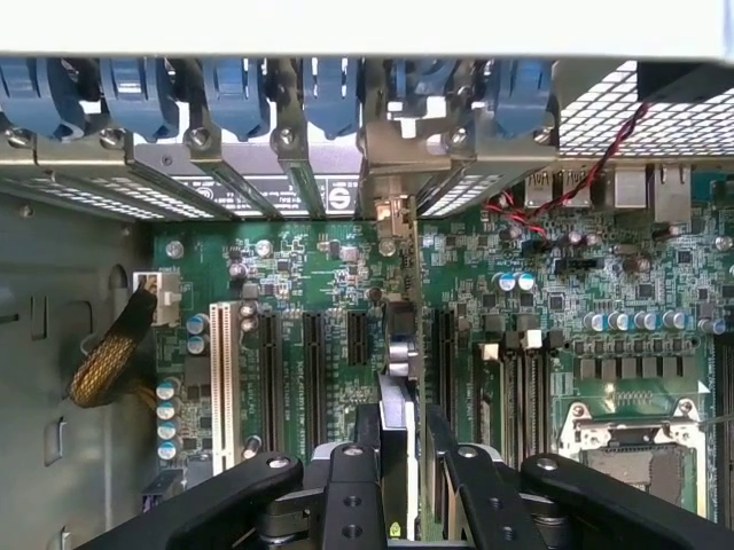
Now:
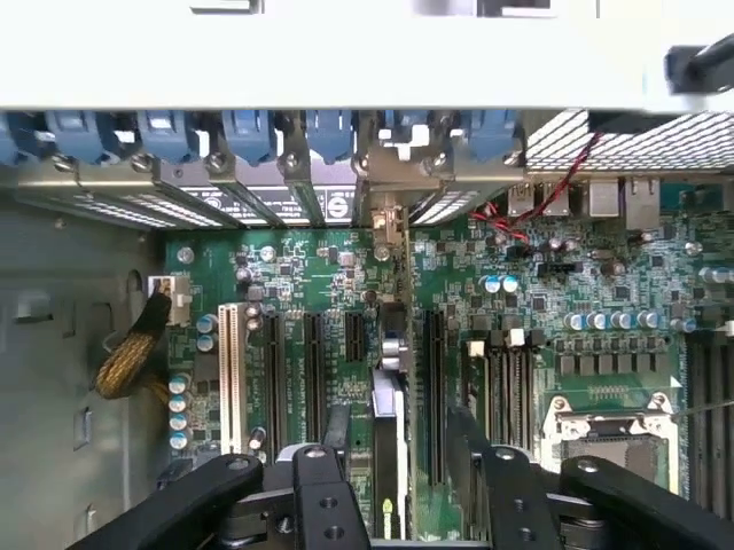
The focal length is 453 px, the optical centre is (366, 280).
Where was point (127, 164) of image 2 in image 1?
[94, 139]
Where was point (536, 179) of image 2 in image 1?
[555, 167]
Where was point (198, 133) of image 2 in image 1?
[178, 104]
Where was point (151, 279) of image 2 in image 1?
[136, 274]
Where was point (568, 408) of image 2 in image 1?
[587, 415]
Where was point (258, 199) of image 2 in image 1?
[253, 189]
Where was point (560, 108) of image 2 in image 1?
[619, 59]
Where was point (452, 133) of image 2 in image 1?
[473, 105]
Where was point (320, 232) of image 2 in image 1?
[320, 224]
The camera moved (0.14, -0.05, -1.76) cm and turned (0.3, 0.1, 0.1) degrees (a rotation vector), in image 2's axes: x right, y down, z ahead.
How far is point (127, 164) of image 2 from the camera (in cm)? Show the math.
In image 1: (94, 139)
Lens distortion: small
With the camera's turn undone = (94, 139) rotated by (-0.3, -0.1, -0.1) degrees = (93, 142)
Parallax in x = 93 - 127 = -34 px
Pixels from centre = 93 - 366 = -273 px
Depth = (focal length · move right - pixels from centre · move ahead) / parallax = (453 · 0.14 - (-273) · (-1.76)) / (-34) = (63.42 - 480.48) / (-34) = -417.06 / (-34) = 12.3 cm
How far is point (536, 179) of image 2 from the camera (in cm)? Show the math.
In image 1: (555, 167)
Lens distortion: small
With the camera's turn undone = (555, 167) rotated by (-0.3, -0.1, -0.1) degrees = (554, 169)
Parallax in x = 554 - 536 = 18 px
Pixels from centre = 554 - 366 = 188 px
Depth = (focal length · move right - pixels from centre · move ahead) / parallax = (453 · 0.14 - 188 · (-1.76)) / 18 = (63.42 - (-330.88)) / 18 = 394.3 / 18 = 21.9 cm
